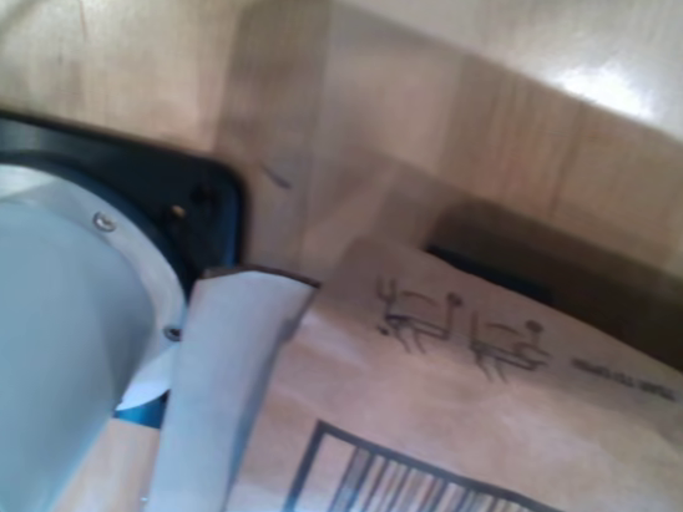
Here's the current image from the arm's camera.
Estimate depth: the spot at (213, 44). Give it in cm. 25.5 cm.
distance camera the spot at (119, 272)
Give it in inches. 11.3 in.
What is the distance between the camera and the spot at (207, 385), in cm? 22.2 cm.
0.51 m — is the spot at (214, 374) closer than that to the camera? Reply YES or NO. YES.
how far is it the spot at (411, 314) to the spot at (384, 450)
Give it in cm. 3.7 cm.
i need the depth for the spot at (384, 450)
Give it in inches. 7.6 in.
